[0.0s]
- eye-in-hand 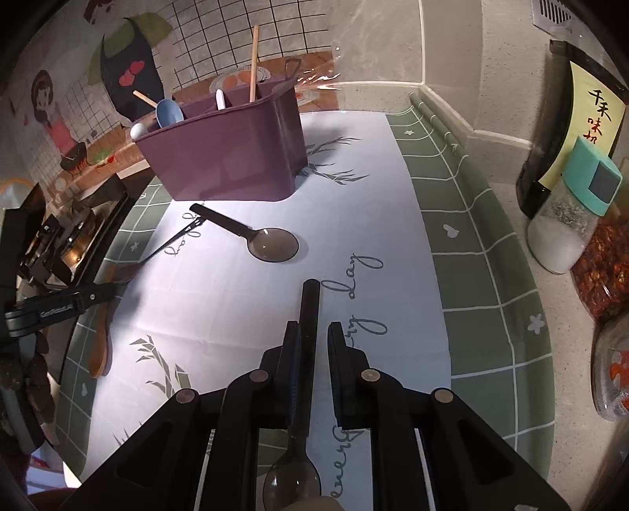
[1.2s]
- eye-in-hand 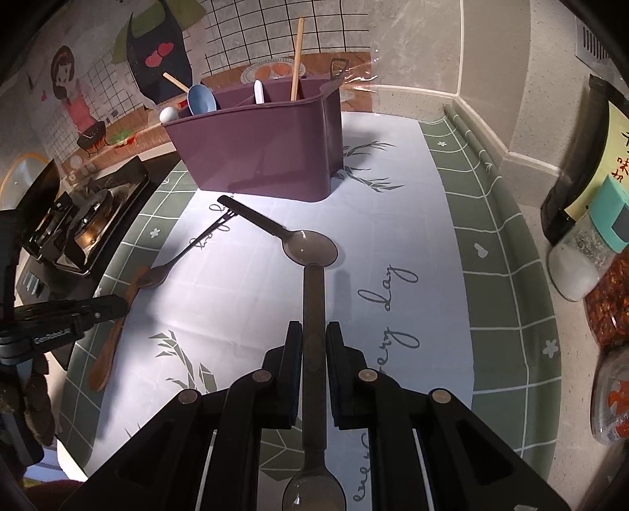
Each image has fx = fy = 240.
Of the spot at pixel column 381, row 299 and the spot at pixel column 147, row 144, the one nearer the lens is the spot at pixel column 381, row 299.
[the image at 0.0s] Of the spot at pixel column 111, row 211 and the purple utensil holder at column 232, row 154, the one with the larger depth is the spot at pixel column 111, row 211.
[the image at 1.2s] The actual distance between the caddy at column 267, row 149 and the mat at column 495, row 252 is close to 8.8 in.
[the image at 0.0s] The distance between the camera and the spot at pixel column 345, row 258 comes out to 7.2 in.
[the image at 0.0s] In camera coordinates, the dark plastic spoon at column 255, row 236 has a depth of 8.0 in.
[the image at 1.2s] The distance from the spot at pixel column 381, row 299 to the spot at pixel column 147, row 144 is 24.6 in.
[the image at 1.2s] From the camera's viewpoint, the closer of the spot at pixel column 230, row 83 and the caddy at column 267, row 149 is the caddy at column 267, row 149.
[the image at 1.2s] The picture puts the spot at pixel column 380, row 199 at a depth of 8.7 in.
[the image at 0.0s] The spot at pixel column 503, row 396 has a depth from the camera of 3.9 in.
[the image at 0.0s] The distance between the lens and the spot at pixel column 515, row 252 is 5.3 in.
